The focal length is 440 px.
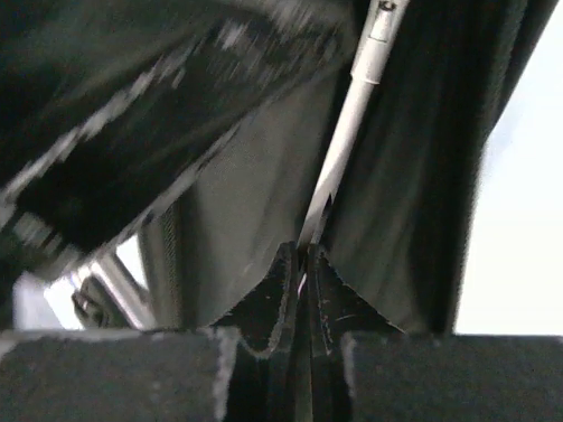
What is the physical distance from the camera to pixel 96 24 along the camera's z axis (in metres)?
0.075

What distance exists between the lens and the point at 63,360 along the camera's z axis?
0.034 meters

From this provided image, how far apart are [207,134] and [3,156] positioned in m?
0.039

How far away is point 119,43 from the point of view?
78mm

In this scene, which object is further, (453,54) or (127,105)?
(453,54)

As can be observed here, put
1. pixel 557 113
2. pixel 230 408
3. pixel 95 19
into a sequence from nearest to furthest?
1. pixel 230 408
2. pixel 95 19
3. pixel 557 113

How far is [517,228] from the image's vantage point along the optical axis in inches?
9.44

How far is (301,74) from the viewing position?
0.108m

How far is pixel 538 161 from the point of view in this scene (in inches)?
8.97

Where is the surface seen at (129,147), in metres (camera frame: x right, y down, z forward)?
(-0.031, -0.013, 0.088)

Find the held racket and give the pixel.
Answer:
(339, 160)

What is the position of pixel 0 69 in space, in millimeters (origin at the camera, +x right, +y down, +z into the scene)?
(-45, -23, 71)

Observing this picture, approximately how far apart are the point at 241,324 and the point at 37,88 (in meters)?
0.054

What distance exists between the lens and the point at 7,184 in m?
0.074

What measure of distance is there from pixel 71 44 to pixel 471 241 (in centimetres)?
23.9

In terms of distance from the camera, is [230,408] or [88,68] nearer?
[230,408]

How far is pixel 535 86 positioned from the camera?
22.2cm

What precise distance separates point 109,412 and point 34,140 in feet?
0.198
